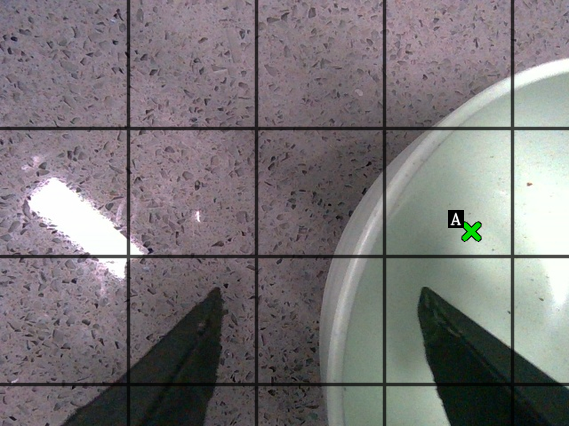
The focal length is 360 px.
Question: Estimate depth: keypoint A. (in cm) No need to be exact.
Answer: 13

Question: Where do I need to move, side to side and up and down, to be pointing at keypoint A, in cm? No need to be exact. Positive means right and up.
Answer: (+6, +0)

